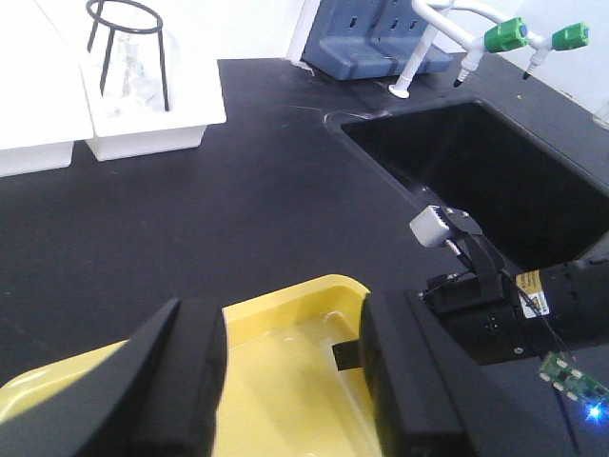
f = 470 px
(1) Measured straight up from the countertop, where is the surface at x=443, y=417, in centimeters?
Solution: 30.3
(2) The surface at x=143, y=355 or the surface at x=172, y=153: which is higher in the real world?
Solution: surface at x=143, y=355
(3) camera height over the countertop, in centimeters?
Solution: 36.7
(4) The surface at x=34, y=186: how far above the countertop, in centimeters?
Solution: 0.0
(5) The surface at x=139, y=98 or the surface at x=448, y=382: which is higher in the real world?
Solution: surface at x=448, y=382
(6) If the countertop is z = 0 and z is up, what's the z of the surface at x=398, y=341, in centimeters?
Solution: 29.5
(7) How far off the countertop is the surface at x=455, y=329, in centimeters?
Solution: 13.5
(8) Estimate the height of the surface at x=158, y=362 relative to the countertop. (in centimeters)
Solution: 28.0
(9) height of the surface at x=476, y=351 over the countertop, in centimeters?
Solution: 13.4
